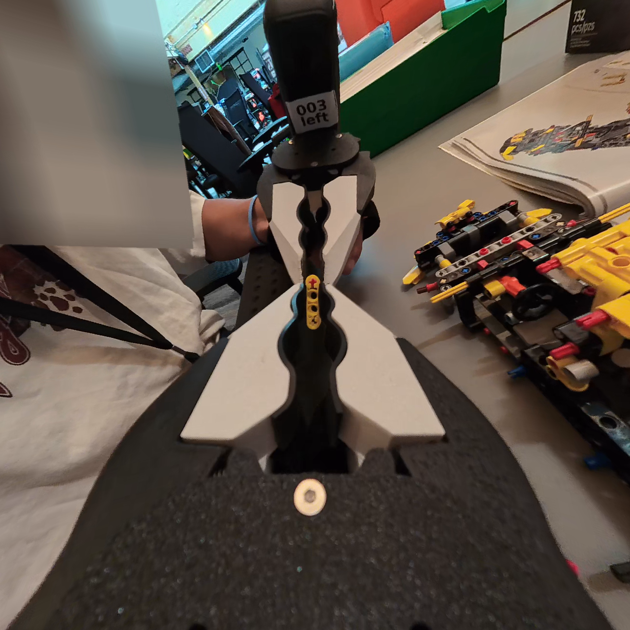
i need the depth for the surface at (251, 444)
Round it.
7 cm.

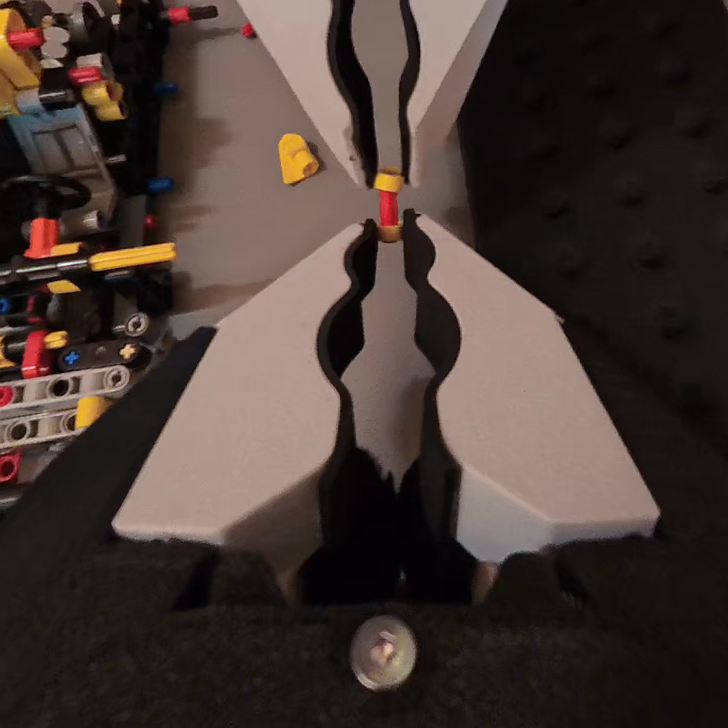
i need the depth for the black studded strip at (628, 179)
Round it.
16 cm.

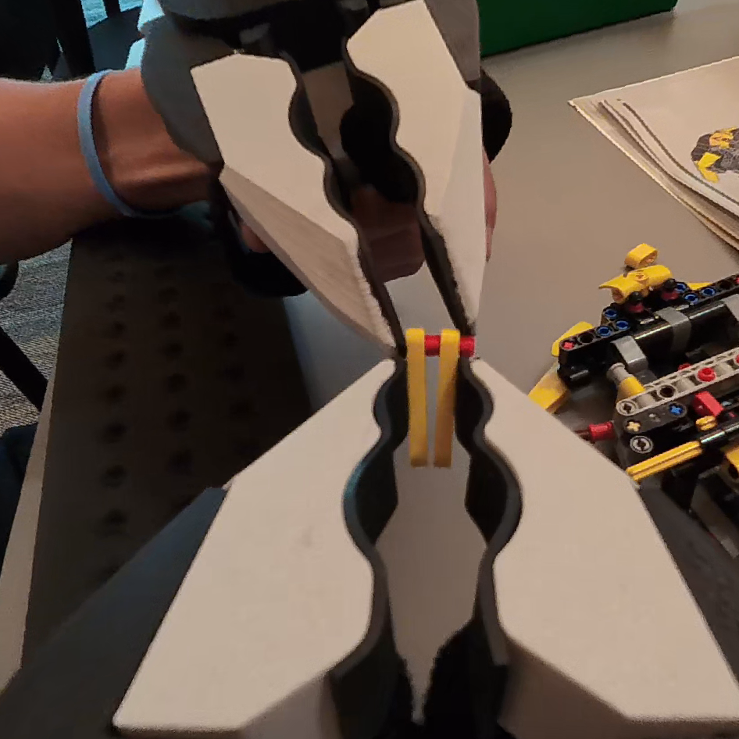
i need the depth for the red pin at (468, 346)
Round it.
14 cm.

